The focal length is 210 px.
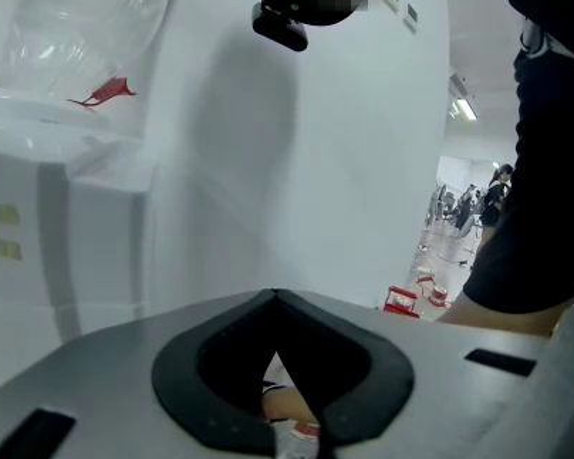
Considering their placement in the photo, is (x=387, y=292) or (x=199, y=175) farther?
(x=387, y=292)

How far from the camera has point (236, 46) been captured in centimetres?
27.8

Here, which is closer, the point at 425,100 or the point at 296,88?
the point at 296,88

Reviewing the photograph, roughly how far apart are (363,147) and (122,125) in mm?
520

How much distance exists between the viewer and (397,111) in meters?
0.537

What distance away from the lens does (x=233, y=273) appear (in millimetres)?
442

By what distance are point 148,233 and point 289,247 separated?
29.0 centimetres

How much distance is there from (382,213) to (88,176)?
0.721 m

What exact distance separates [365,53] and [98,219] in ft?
2.235

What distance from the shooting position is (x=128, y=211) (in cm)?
29.6

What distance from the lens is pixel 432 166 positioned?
29.44 inches

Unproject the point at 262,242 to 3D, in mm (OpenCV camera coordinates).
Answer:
(-51, 27, 449)

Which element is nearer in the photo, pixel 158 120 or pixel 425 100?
pixel 158 120

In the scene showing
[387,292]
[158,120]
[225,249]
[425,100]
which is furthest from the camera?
[387,292]

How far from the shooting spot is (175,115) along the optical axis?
280mm

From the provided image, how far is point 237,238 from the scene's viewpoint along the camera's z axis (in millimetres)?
417

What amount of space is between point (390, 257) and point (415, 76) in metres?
0.642

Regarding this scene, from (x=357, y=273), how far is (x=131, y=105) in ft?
2.313

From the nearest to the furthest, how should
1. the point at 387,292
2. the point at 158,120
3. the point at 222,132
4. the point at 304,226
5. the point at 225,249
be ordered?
the point at 158,120 < the point at 222,132 < the point at 225,249 < the point at 304,226 < the point at 387,292

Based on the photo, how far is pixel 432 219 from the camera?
14.373 feet

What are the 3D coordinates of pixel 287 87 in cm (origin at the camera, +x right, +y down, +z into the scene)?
(0.4, -27.1, 35.3)

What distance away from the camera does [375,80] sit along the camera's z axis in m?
0.457

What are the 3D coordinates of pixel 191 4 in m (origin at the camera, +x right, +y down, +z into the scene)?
(-0.158, -0.360, 0.212)
